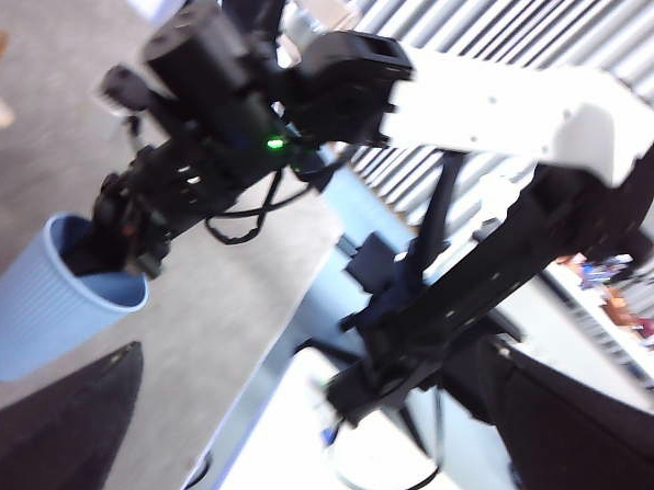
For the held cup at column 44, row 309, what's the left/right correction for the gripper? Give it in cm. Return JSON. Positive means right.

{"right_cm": -18}

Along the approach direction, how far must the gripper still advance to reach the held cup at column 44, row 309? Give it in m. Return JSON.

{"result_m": 0.18}

